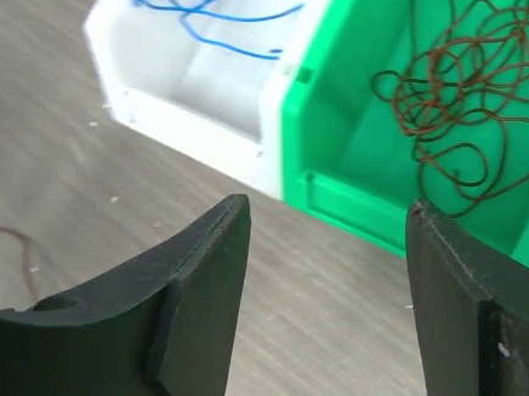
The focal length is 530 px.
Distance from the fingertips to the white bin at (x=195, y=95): 20 cm.
